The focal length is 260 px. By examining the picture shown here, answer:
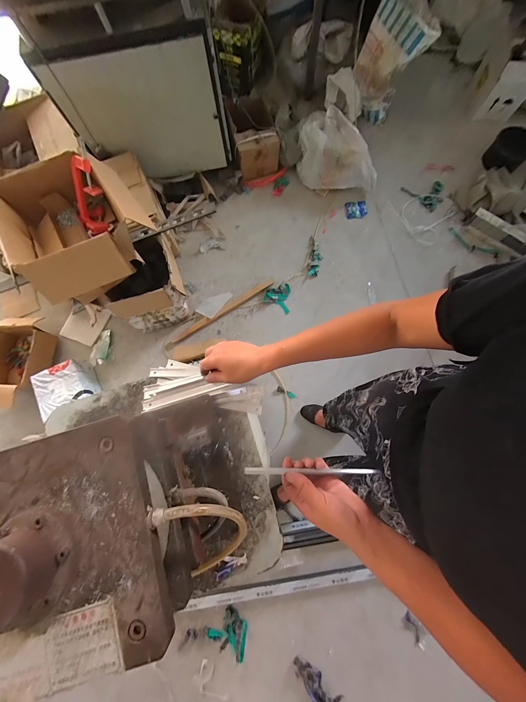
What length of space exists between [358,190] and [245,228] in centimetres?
73.6

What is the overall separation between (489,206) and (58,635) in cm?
214.3

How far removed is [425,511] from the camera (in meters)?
0.296

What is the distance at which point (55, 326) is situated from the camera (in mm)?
1610

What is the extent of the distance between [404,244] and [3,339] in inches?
91.96

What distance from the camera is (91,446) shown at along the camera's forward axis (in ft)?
0.916

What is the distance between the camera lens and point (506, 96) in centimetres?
144.6

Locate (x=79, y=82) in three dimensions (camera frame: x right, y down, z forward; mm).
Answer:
(-844, -1230, 1195)

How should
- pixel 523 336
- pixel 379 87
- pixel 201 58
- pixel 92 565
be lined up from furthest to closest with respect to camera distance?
1. pixel 379 87
2. pixel 201 58
3. pixel 92 565
4. pixel 523 336

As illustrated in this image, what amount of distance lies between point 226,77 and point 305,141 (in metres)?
0.645

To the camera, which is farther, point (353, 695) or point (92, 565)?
point (353, 695)

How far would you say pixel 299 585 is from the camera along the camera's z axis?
1.187m

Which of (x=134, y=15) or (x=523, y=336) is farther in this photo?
(x=134, y=15)

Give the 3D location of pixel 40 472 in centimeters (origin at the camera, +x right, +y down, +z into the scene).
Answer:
(-23.4, 12.8, 27.4)

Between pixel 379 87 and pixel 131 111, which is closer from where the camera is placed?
pixel 131 111

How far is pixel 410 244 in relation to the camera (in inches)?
60.93

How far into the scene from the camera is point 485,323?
0.252 metres

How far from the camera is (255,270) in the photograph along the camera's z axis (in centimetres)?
167.9

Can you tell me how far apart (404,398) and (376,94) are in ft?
6.378

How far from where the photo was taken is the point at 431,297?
324mm

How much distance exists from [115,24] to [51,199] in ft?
2.239

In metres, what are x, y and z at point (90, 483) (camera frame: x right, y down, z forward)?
(-0.178, 0.137, 0.269)

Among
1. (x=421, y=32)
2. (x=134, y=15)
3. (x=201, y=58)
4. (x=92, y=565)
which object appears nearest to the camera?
(x=92, y=565)
